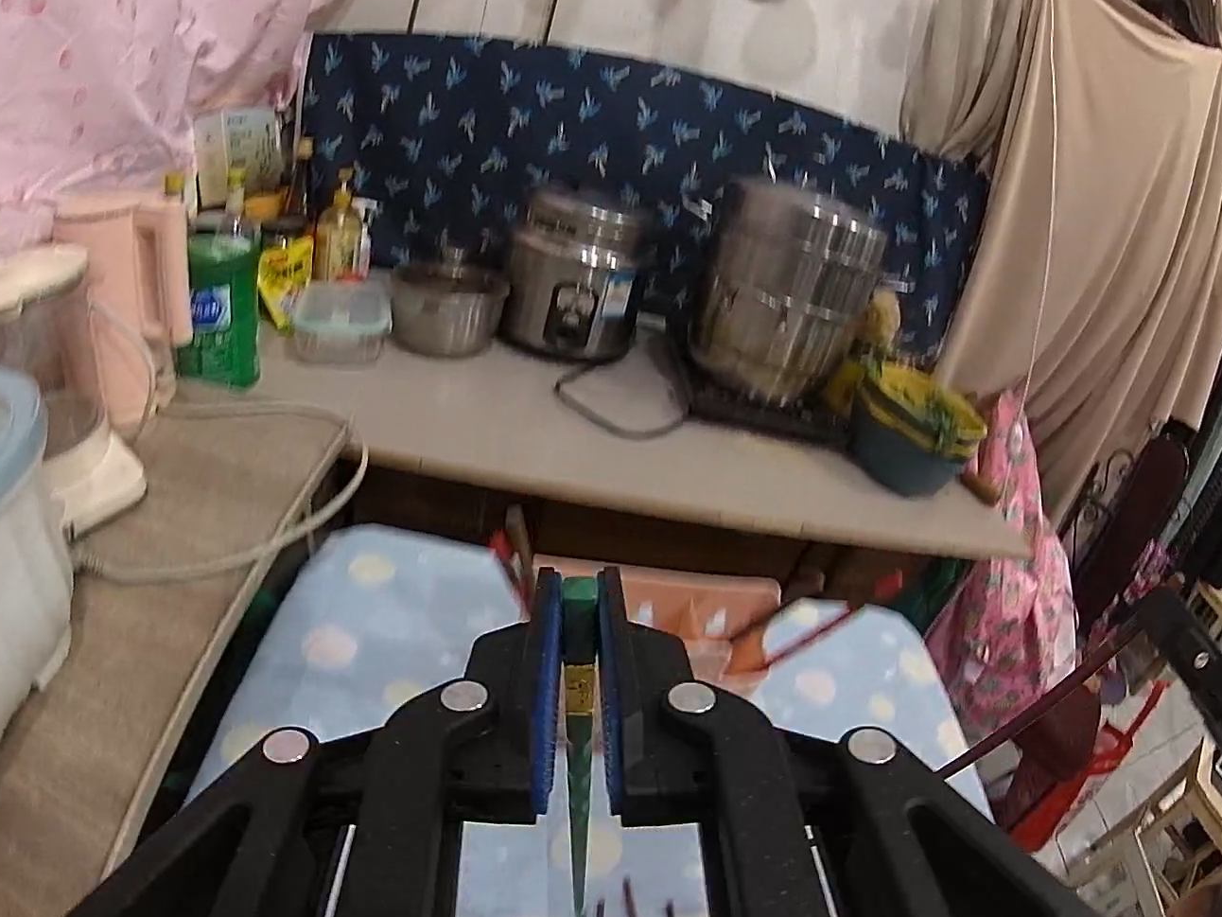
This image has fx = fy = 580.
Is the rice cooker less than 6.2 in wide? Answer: no
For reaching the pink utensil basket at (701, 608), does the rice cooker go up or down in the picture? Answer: down
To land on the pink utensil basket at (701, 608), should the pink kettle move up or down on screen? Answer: down
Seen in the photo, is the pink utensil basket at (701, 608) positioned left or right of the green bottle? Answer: right
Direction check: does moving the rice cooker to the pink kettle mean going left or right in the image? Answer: left
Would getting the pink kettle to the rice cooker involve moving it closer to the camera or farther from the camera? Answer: farther
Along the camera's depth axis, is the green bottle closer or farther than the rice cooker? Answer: closer
